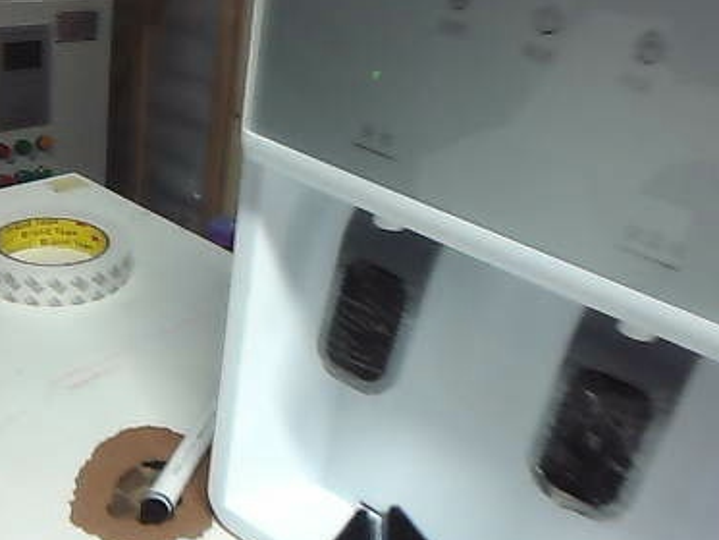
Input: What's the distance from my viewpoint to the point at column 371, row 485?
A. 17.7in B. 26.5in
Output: A. 17.7in
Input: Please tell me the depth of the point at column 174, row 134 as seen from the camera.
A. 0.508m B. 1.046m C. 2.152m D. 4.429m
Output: C. 2.152m
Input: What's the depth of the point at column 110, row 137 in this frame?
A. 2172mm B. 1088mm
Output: A. 2172mm
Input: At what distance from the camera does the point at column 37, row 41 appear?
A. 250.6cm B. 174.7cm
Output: B. 174.7cm
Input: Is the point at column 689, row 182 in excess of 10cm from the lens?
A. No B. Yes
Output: B. Yes
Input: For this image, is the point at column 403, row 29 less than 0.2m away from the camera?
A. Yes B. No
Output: B. No
